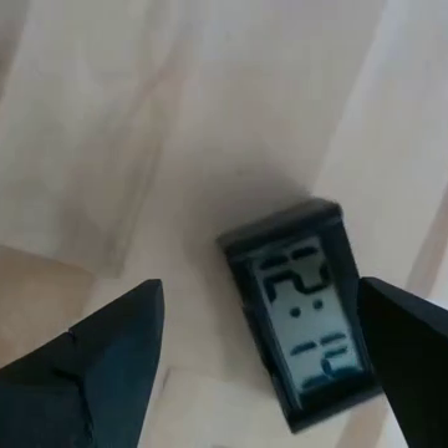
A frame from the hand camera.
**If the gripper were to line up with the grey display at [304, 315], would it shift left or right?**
right

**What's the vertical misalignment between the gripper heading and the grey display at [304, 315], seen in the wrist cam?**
9 millimetres down

